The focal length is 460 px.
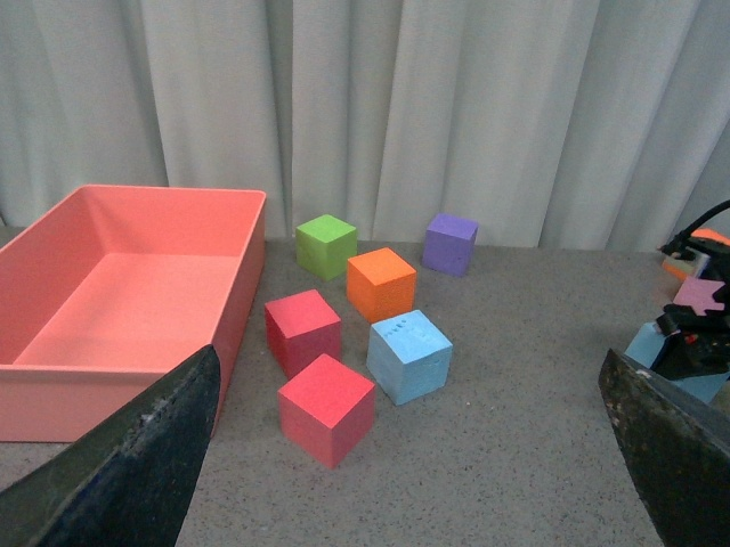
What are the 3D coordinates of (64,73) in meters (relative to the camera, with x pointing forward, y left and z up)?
(0.571, 0.380, 0.263)

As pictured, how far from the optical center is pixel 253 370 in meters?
0.478

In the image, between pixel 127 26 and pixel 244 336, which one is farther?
pixel 127 26

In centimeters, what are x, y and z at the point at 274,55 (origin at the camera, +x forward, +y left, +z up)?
(59.7, 11.9, 29.7)

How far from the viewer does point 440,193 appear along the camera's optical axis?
68.7 cm

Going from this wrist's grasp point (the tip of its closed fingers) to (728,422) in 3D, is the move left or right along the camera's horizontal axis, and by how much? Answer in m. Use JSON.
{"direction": "right", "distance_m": 0.050}

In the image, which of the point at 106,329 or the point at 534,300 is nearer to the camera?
the point at 106,329

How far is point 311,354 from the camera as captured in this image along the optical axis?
462 mm

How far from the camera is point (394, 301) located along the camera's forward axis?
54.4 cm

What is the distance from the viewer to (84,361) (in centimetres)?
47.3

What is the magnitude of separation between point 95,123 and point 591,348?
703 millimetres

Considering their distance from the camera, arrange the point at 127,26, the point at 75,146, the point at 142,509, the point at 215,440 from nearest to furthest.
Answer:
the point at 142,509 → the point at 215,440 → the point at 127,26 → the point at 75,146

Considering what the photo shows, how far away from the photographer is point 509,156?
0.650 m

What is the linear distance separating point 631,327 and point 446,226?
0.270 meters

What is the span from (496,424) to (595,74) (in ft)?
1.603

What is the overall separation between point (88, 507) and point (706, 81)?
0.807 meters

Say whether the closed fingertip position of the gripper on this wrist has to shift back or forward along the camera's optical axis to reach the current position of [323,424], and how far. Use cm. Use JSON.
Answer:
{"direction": "forward", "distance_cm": 25.4}

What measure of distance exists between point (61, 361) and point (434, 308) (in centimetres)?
42.5

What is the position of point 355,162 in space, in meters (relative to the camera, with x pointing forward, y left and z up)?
(0.679, 0.013, 0.176)

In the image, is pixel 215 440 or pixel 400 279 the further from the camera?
pixel 400 279

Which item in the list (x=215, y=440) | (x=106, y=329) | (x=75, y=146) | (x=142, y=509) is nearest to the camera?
(x=142, y=509)

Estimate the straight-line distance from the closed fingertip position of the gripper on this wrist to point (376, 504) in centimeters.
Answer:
30.5

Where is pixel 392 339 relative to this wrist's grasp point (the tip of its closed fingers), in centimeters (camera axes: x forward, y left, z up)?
(34.0, -1.7, -3.8)

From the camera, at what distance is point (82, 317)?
1.741 feet

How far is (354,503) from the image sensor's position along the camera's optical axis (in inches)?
14.22

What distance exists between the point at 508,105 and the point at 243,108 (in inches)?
14.10

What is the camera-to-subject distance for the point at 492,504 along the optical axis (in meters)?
0.368
